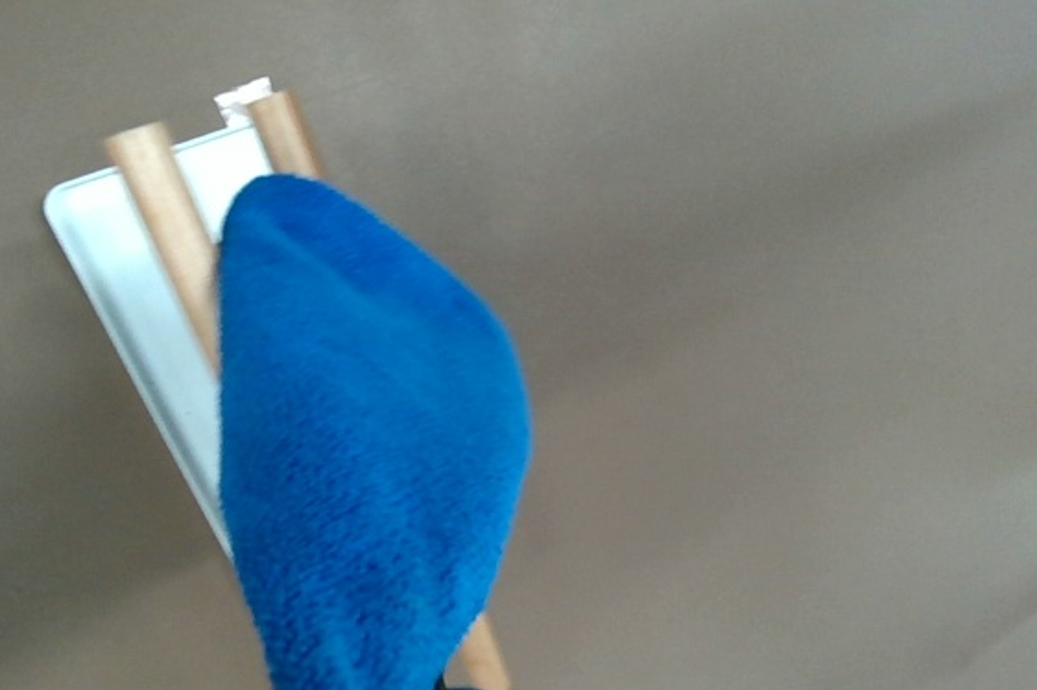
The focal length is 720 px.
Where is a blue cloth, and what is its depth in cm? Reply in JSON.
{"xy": [377, 421], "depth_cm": 11.6}
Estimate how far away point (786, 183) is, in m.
0.435
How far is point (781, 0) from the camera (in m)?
0.407
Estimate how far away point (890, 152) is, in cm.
46.7
